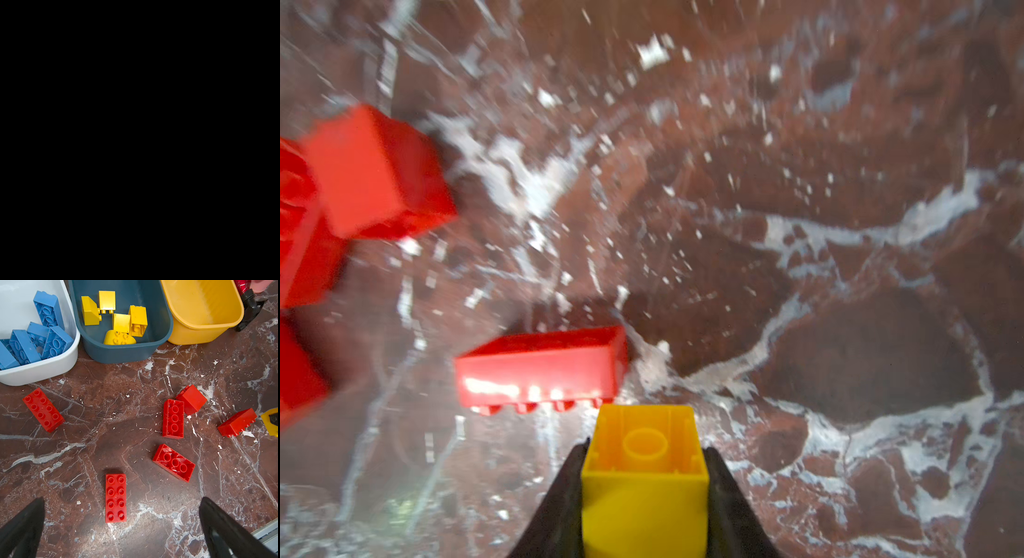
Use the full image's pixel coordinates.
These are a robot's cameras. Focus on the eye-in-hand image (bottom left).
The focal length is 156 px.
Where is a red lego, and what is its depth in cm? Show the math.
Position in the image: (116, 498)
Edges: (105, 498), (126, 498)
Span in pixels = 126 - 105 = 21 px
Real span ≈ 3.1 cm
Depth = focal length × real span / span in pixels = 156 × 3.1 / 21 = 23.0 cm
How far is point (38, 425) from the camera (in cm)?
26.1
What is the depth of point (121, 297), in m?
0.339
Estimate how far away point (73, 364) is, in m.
0.272
